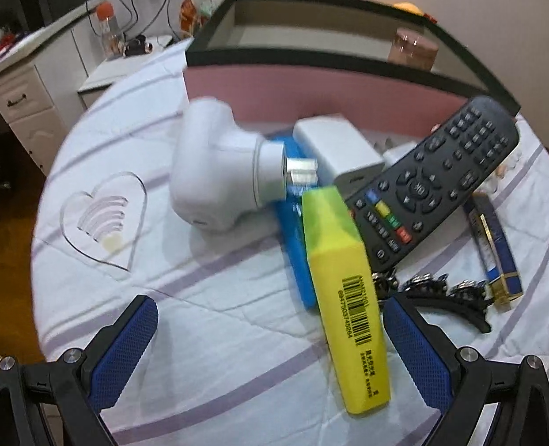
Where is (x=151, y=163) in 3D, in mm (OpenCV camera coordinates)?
(-82, -40, 165)

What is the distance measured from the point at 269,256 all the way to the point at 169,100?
0.163m

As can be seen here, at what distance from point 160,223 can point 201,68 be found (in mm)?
103

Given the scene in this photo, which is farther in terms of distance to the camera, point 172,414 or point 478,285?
point 478,285

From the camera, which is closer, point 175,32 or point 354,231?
point 354,231

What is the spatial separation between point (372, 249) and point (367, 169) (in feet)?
0.159

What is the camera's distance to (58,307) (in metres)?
0.111

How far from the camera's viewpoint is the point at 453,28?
0.822 m

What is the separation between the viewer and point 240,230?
143 mm

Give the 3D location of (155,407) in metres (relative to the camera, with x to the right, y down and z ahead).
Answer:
(-0.053, 0.083, 0.093)

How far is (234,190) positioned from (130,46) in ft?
3.659

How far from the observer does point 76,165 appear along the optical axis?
0.535 ft

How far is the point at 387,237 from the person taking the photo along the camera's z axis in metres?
0.128

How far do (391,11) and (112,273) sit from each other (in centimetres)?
43.5

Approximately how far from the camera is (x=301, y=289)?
0.389ft

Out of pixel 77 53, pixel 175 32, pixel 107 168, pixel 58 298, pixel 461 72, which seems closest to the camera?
pixel 58 298

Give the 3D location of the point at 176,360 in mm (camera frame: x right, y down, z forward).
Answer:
(-43, 62, 106)

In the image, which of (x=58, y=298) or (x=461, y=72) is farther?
(x=461, y=72)

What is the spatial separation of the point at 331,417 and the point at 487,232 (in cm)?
14.2

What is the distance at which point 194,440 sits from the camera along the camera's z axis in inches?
3.40

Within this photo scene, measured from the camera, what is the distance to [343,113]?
18.1 centimetres

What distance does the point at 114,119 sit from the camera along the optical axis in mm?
191

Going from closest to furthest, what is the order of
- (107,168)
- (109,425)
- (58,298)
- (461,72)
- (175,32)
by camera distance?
(109,425), (58,298), (107,168), (461,72), (175,32)
